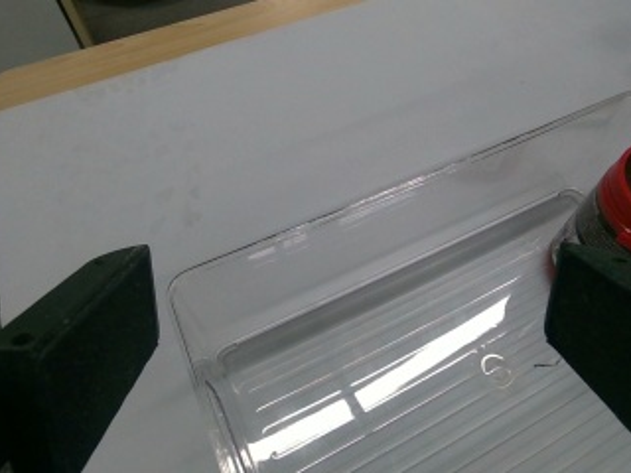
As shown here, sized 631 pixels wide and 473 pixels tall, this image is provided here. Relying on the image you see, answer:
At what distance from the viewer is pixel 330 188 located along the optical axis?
0.290m

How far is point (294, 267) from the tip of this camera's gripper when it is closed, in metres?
0.143

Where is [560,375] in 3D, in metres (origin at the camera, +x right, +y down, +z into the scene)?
(0.123, 0.070, 0.216)

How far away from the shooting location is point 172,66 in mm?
370

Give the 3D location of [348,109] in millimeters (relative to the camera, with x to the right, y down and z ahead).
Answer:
(25, -100, 335)

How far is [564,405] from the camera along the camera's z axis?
20.8 centimetres

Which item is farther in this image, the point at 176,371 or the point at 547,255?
the point at 547,255

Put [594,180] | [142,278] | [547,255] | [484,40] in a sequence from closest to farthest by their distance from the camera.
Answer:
[142,278], [547,255], [594,180], [484,40]

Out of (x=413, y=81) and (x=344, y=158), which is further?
(x=413, y=81)

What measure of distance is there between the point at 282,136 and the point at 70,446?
27.6 cm

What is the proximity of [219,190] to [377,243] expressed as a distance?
112mm

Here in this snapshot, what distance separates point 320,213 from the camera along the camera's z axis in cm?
27.7

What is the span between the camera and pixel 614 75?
0.354 m

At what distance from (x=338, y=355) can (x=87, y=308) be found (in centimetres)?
17.0

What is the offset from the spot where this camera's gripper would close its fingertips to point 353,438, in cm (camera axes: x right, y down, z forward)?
(1.0, 8.9, 8.8)

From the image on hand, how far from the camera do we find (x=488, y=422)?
0.204m

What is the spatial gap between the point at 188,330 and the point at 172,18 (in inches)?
63.13

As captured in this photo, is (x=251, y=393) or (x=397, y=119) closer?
(x=251, y=393)

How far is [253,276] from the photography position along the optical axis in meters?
0.251

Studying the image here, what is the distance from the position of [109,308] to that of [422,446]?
0.567ft

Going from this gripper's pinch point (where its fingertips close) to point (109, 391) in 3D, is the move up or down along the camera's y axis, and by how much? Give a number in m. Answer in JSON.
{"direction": "down", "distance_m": 0.021}

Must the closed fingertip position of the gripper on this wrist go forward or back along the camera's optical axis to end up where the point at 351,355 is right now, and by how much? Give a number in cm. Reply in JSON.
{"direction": "forward", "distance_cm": 11.0}

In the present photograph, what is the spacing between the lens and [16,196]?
0.949 ft

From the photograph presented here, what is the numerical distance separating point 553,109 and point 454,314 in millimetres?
202

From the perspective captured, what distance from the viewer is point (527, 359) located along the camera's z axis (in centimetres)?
22.0

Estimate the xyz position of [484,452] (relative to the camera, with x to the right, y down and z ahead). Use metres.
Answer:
(0.077, 0.099, 0.196)

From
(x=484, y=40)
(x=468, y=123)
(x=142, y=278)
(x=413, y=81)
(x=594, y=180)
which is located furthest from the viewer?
(x=484, y=40)
